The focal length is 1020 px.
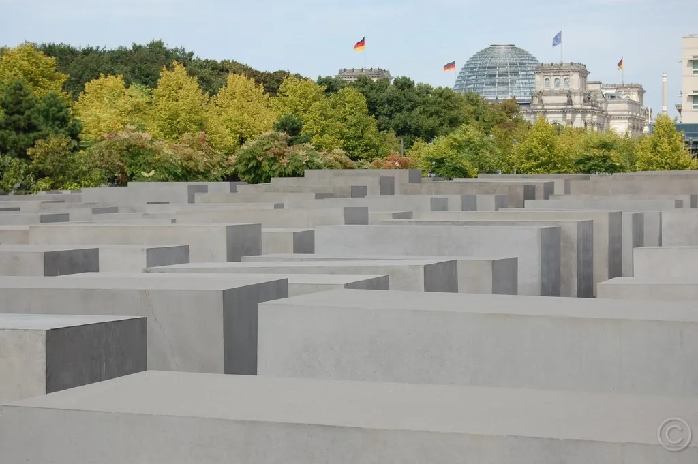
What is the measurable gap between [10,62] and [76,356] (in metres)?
59.2

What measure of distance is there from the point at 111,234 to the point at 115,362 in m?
7.16

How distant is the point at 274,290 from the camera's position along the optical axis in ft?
25.3

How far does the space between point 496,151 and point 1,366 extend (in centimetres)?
4985

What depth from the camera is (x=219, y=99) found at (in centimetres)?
5878

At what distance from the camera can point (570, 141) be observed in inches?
2990

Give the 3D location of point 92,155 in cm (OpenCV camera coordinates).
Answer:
(-886, -264, 3538)

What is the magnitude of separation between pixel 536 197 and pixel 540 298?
1900 cm

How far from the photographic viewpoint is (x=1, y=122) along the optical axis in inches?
1671

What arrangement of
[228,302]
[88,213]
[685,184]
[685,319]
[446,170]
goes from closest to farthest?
[685,319] < [228,302] < [88,213] < [685,184] < [446,170]

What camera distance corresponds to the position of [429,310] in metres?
6.20

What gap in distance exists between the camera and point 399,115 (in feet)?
257

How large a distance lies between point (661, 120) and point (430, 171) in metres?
14.6

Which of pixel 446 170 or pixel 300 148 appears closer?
pixel 300 148

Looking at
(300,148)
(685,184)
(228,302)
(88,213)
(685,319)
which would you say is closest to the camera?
(685,319)

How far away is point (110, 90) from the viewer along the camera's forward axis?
5884 cm

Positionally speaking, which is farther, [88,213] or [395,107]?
[395,107]

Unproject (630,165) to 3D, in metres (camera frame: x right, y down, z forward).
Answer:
(18.90, -4.43, 68.69)

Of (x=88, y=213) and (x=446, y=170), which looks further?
(x=446, y=170)

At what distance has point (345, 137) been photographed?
58625 mm

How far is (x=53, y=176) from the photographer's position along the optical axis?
3600cm

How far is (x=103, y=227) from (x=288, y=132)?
3013 cm

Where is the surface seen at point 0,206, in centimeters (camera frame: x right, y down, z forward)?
(-695, -52, 2042)
